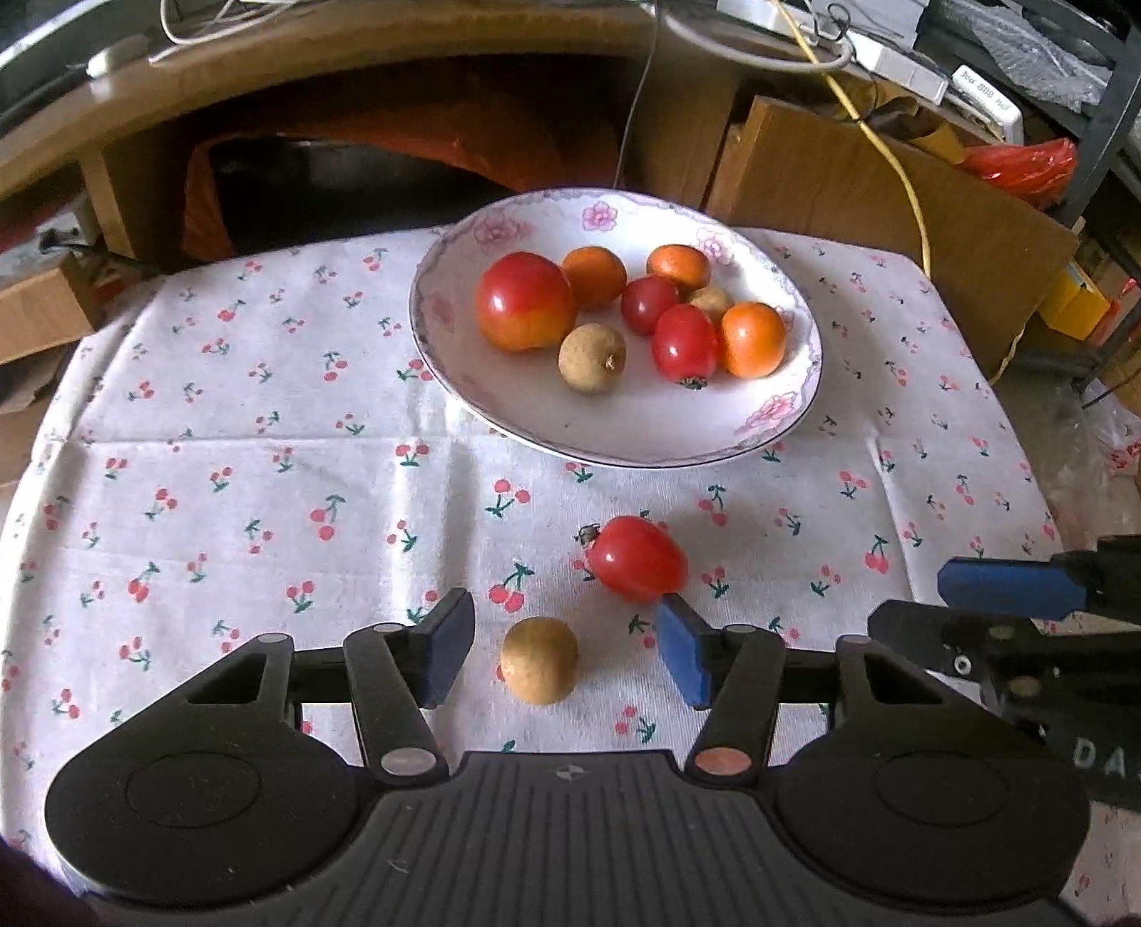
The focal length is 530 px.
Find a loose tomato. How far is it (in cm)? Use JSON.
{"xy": [637, 558], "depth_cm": 16.7}
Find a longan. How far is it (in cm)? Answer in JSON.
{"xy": [539, 660], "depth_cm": 14.8}
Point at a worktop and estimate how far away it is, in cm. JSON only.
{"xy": [215, 464], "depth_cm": 18.7}
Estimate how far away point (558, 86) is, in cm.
38.5
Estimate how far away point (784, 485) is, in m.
0.21
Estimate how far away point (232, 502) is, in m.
0.18
